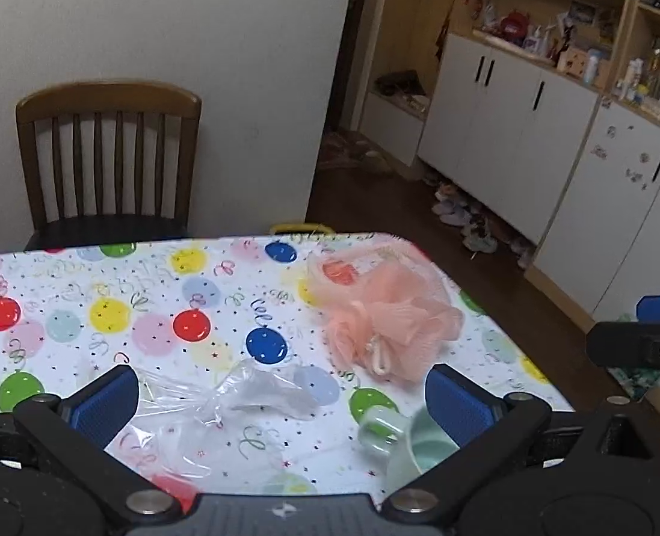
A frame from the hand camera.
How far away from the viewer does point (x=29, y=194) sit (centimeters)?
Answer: Around 89.8 cm
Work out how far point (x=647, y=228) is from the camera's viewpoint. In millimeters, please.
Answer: Around 1474 mm
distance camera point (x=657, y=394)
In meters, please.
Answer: Around 1.454 m
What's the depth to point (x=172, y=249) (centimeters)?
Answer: Around 47.7 cm
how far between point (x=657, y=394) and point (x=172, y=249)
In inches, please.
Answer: Around 75.3 in
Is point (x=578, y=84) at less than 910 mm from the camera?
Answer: No
